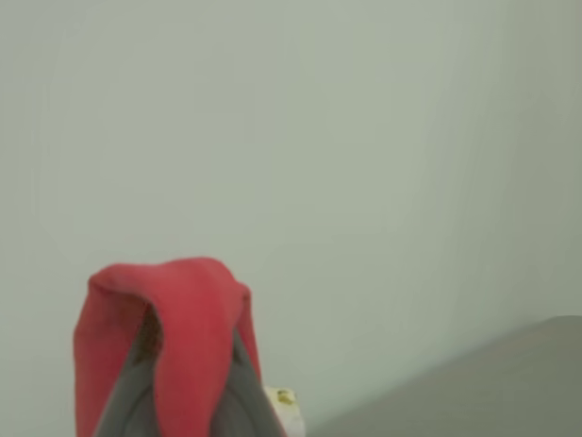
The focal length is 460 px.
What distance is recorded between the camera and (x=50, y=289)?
1.500 feet

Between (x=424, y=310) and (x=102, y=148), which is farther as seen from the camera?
(x=424, y=310)

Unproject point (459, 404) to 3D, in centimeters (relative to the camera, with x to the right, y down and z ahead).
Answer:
(25.4, 28.6, 76.2)

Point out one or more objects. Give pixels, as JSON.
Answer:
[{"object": "red garment", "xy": [176, 344]}]

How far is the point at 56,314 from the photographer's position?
1.517ft

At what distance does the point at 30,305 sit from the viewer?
1.455 ft

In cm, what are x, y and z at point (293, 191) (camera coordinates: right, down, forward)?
(0.3, -3.9, 69.2)

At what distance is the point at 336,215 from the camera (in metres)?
0.753

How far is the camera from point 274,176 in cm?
66.6

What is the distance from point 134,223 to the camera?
523mm

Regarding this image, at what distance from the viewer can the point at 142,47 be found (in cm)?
51.8

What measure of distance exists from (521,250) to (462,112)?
39.0 centimetres

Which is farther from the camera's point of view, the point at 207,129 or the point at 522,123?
the point at 522,123

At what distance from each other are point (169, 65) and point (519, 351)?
33.80 inches

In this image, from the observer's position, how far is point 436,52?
2.970 ft

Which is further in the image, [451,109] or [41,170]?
[451,109]

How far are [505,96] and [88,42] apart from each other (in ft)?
2.959

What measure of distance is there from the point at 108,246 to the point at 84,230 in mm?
34
